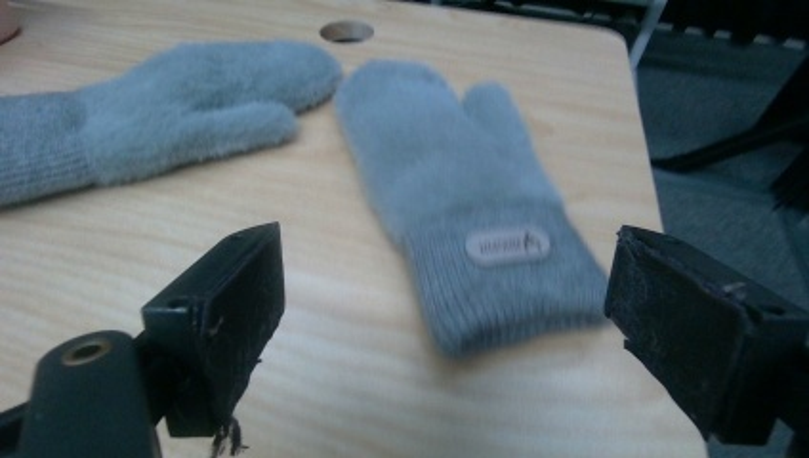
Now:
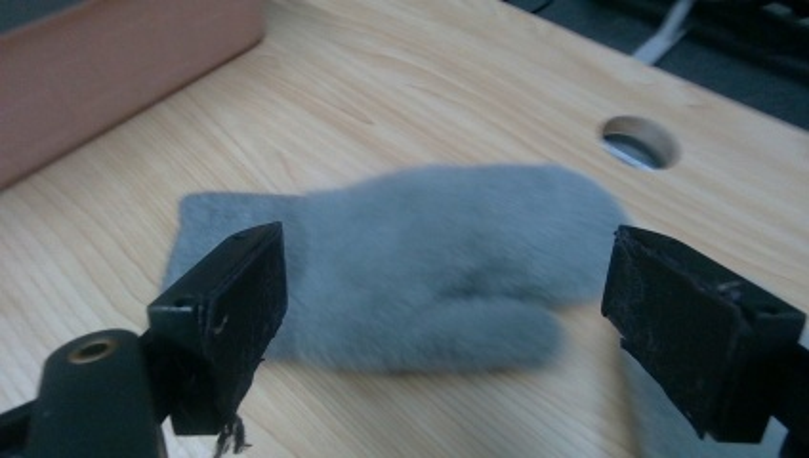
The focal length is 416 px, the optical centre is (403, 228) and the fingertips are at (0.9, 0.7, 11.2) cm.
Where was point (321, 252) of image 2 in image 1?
[98, 108]
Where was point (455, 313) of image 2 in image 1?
[207, 115]
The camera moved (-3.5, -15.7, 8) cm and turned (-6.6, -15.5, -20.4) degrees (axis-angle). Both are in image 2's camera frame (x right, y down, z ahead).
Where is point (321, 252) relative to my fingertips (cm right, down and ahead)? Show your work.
In image 1: (98, 108)
Lens distortion: small
With the camera's turn undone = (98, 108) rotated by (6.6, 15.5, 20.4) degrees = (294, 0)
Parallax in y = 0 - 252 = -252 px
Pixels from centre = 0 - 228 = -228 px
Depth = (focal length · move down - pixels from centre · move ahead) / parallax = (416 · (-15.7) - (-228) · 8) / (-252) = (-6531.2 - (-1824)) / (-252) = -4707.2 / (-252) = 18.7 cm
Right of the camera = (x - centre x) · depth / focal length = (321 - 403) · 18.7 / 416 = -3.7 cm
Down from the camera = (y - centre y) · depth / focal length = (252 - 228) · 18.7 / 416 = 1.1 cm
From the fingertips = (right, down, depth) - fingertips = (-3.7, 1.1, 18.7) - (0.9, 0.7, 11.2) = (-4.6, 0.4, 7.5) cm
Between the fingers? no
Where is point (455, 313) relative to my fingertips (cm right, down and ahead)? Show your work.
In image 1: (207, 115)
Lens distortion: small
With the camera's turn undone = (207, 115) rotated by (6.6, 15.5, 20.4) degrees = (381, 31)
Parallax in y = 31 - 313 = -282 px
Pixels from centre = 31 - 228 = -197 px
Depth = (focal length · move down - pixels from centre · move ahead) / parallax = (416 · (-15.7) - (-197) · 8) / (-282) = (-6531.2 - (-1576)) / (-282) = -4955.2 / (-282) = 17.6 cm
Right of the camera = (x - centre x) · depth / focal length = (455 - 403) · 17.6 / 416 = 2.2 cm
Down from the camera = (y - centre y) · depth / focal length = (313 - 228) · 17.6 / 416 = 3.6 cm
From the fingertips = (right, down, depth) - fingertips = (2.2, 3.6, 17.6) - (0.9, 0.7, 11.2) = (1.3, 2.9, 6.4) cm
Between the fingers? no
